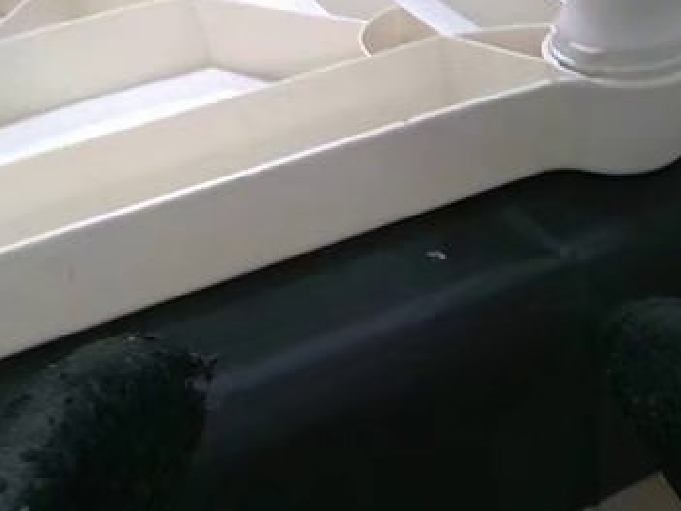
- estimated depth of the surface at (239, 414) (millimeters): 214
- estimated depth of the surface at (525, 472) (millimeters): 254
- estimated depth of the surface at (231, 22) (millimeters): 350
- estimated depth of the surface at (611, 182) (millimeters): 261
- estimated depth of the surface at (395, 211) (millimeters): 255
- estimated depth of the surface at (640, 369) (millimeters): 89
